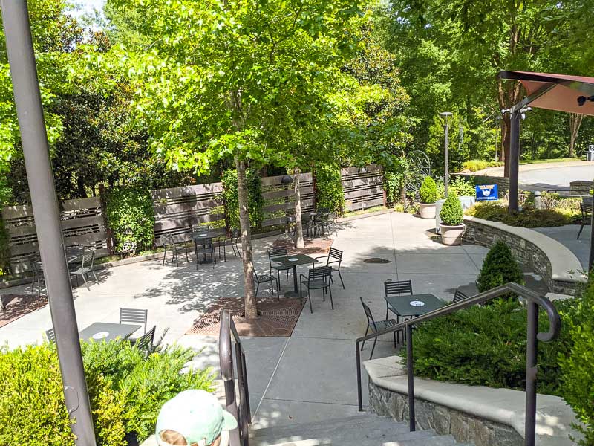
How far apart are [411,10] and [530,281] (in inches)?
246

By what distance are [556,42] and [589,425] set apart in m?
16.2

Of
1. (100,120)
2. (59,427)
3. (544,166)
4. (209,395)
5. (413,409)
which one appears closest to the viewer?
(209,395)

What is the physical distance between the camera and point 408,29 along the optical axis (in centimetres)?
752

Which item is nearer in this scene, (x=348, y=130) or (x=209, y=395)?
(x=209, y=395)

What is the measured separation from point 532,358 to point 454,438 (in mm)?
1461

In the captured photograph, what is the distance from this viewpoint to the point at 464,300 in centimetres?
309

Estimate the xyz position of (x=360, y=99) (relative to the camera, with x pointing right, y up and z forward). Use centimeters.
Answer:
(138, 269, 995)

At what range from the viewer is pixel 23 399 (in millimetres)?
3363

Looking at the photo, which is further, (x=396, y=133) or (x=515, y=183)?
(x=515, y=183)

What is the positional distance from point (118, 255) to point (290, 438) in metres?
11.6

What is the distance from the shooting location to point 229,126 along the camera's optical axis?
7547mm

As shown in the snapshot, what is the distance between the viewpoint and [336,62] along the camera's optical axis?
26.2 feet

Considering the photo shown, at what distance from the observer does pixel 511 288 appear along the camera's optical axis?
257 centimetres

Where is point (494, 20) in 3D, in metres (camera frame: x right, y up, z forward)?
(3.42, 3.49, 7.91)

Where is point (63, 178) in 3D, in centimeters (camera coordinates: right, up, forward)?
(-693, 133, 1359)

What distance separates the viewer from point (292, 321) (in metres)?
8.67

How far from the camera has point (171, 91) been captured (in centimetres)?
702

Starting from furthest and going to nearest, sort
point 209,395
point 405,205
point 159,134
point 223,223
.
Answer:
1. point 405,205
2. point 223,223
3. point 159,134
4. point 209,395

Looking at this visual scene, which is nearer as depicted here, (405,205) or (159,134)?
(159,134)

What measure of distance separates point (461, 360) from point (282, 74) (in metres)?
4.67

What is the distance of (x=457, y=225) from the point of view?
14.0 m

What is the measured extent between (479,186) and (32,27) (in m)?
16.0
